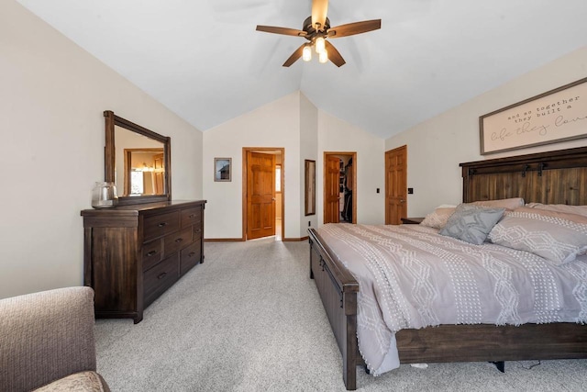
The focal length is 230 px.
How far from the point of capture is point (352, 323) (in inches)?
50.8

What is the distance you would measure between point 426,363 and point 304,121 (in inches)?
183

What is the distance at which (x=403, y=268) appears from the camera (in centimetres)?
138

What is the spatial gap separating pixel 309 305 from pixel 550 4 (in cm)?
307

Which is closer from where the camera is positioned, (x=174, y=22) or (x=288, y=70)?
(x=174, y=22)

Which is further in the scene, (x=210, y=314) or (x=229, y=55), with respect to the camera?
(x=229, y=55)

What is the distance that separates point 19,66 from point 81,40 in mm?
620

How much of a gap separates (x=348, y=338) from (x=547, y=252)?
1.37 m

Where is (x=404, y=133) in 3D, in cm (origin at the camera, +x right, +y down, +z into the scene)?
(220, -123, 459)

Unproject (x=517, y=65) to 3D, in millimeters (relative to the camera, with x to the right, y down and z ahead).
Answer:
(2170, -1260, 2254)

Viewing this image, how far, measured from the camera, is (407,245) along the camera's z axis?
1.73 metres

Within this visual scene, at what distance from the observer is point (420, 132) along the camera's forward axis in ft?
13.3

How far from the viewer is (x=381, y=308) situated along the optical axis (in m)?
1.29

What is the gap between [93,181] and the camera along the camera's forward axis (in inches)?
85.2

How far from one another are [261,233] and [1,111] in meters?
4.38

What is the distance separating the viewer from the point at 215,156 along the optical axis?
16.4ft

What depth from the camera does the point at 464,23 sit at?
209 cm

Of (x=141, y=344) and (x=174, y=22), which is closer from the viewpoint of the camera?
(x=141, y=344)

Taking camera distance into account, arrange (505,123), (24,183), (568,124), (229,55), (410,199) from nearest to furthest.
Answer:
(24,183) → (568,124) → (505,123) → (229,55) → (410,199)

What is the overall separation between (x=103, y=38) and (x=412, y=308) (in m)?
3.14

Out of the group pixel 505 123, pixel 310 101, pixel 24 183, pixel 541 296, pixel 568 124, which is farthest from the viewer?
pixel 310 101

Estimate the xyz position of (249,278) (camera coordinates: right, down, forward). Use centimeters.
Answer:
(-57, 105, 296)

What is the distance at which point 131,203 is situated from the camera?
2619 mm
